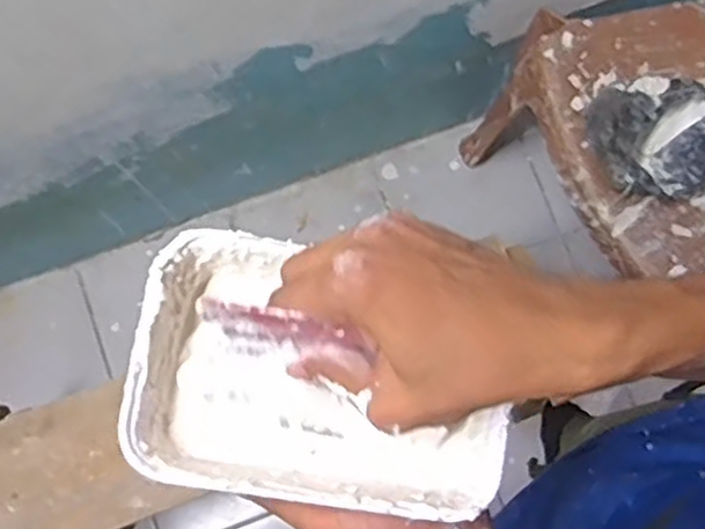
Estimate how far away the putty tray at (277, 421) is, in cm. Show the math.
Edges: (132, 344), (511, 406)
Real span ≈ 18.5 cm
Span in pixels = √((511 − 132)² + (406 − 344)²) = 384 px
Focal length ≈ 780 px
Distance = focal length × real span ÷ span in pixels = 780 × 18.5 ÷ 384 = 37.6 cm
